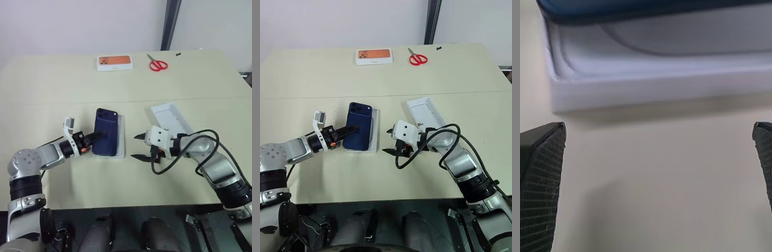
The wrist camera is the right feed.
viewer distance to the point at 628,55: 15.8cm
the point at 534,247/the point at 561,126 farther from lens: The point at 561,126
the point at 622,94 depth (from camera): 14.7cm
